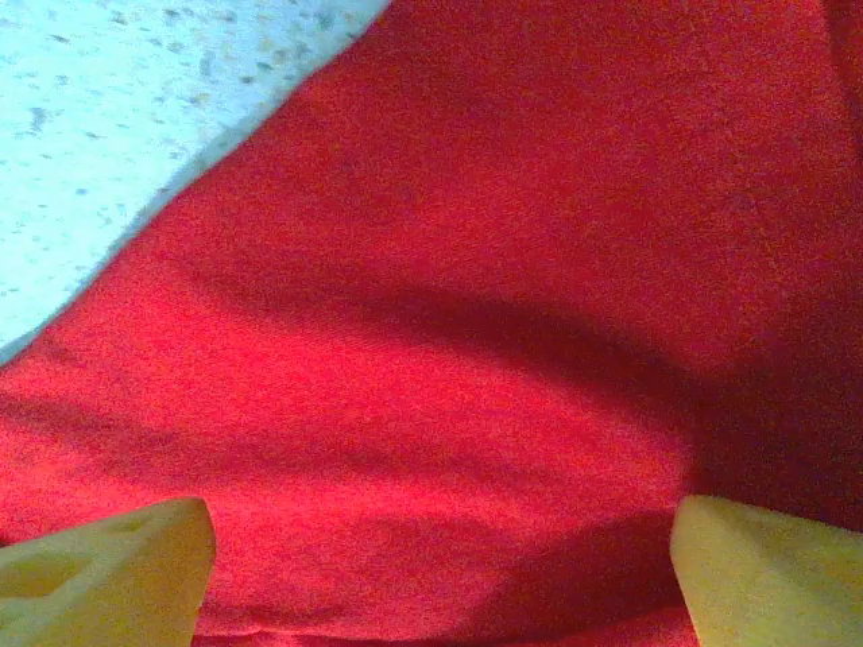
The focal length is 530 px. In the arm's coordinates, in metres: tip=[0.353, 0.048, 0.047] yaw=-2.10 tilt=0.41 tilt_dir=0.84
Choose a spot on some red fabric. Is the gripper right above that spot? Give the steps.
Red fabric: at (517, 290)
Where the gripper would land: (496, 431)
Error right in the picture ≈ 0.002 m
Error up in the picture ≈ 0.034 m
Picture right, in the arm's axes = (cos(yaw), sin(yaw)) = (cos(-2.10), sin(-2.10)) = (-0.505, -0.863)
Picture up, in the arm's axes = (-sin(yaw), cos(yaw)) = (0.863, -0.505)
Move = error right × picture right + error up × picture up = 0.002 × (-0.505, -0.863) + 0.034 × (0.863, -0.505) = (0.028, -0.019) m
Goal = tip + move = (0.353, 0.048) + (0.028, -0.019) = (0.381, 0.029) m
Length of the move = √(0.028² + (-0.019)²) = 0.034 m
Lined up (within 0.02 m)? 0.034 ≥ 0.02, so no
